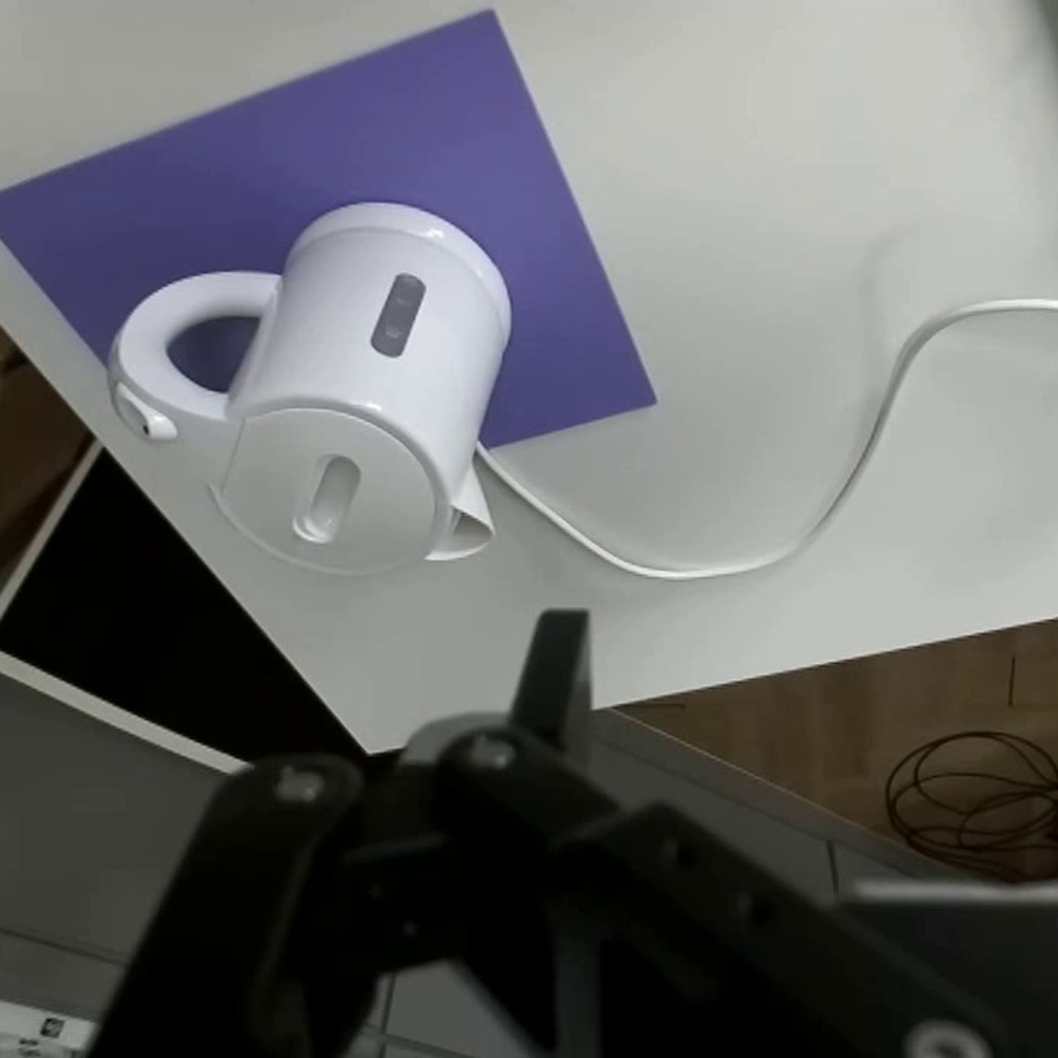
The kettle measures 18.2 cm across.
